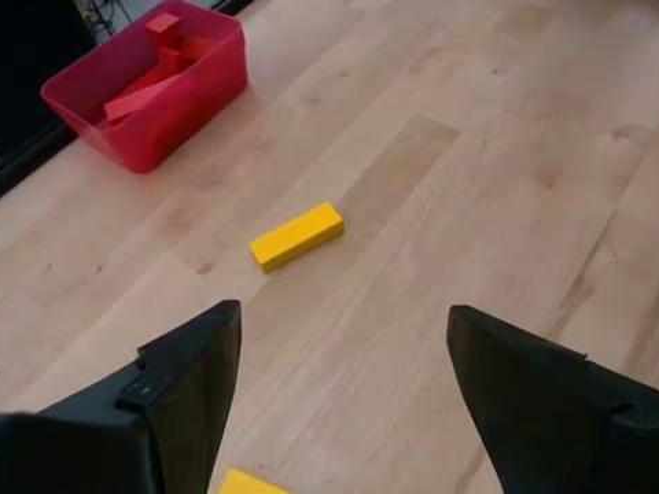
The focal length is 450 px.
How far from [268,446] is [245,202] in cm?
20.8

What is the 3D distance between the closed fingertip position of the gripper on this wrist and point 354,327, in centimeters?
21.7

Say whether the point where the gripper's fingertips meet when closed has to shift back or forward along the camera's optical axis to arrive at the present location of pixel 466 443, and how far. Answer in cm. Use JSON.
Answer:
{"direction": "forward", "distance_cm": 16.4}

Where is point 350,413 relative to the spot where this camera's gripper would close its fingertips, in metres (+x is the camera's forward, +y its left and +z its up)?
(0.181, -0.010, -0.089)

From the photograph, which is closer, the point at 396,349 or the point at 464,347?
the point at 464,347

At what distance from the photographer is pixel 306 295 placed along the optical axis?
0.341m

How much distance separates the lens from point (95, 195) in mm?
425

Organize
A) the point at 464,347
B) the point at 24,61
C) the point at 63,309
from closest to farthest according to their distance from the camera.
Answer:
the point at 464,347 < the point at 63,309 < the point at 24,61

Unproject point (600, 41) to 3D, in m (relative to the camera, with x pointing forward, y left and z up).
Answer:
(0.471, -0.277, 0.210)

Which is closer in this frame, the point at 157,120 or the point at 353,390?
the point at 353,390

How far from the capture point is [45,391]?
1.049ft

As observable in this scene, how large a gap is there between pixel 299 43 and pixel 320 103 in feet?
0.384

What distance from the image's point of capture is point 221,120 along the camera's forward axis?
18.34 inches

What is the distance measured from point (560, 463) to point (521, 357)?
17mm

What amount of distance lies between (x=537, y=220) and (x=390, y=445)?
0.679ft

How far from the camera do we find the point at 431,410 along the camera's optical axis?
0.287 metres

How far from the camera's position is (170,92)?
16.02 inches

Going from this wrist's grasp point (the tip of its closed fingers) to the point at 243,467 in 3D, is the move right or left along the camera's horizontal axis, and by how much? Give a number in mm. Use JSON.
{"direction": "left", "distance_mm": 59}

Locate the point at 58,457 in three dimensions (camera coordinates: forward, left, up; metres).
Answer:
(0.040, 0.026, -0.020)

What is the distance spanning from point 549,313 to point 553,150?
0.159 m

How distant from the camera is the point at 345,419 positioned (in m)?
0.289

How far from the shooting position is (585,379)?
69 mm

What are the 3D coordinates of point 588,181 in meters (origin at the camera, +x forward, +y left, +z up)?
(0.374, -0.210, 0.053)

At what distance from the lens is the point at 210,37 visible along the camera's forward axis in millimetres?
471

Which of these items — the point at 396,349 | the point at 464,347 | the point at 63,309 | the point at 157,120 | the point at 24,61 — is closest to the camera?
the point at 464,347

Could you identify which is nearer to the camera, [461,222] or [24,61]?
[461,222]

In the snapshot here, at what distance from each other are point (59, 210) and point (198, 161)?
14.4cm
